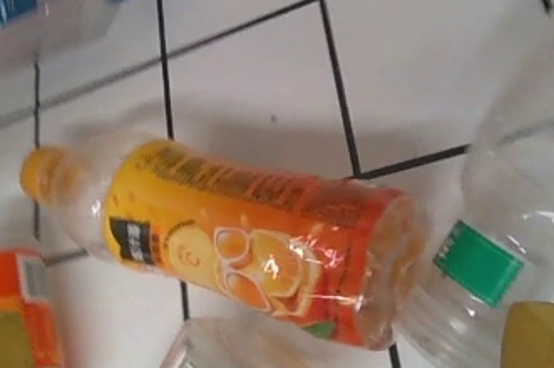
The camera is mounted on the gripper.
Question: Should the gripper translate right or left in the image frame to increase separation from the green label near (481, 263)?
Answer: Left

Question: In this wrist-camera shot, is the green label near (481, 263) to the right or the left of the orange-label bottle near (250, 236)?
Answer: Right

